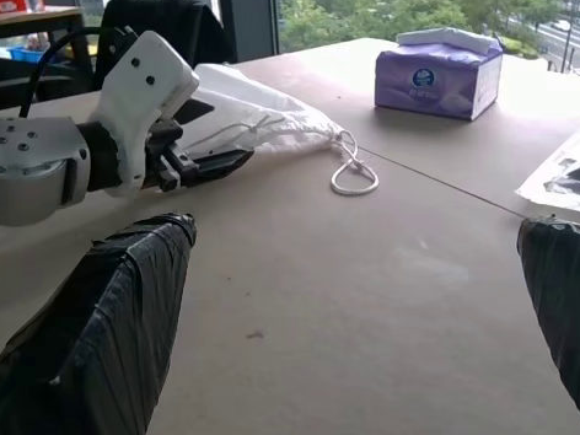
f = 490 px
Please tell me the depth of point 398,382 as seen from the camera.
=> 227 millimeters.
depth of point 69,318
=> 63 millimeters.
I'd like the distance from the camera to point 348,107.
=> 573 millimeters.
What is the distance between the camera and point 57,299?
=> 67 millimeters.
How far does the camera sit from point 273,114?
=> 458 millimeters.
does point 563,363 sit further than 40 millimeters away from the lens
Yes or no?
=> Yes.
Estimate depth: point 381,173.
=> 415 millimeters.
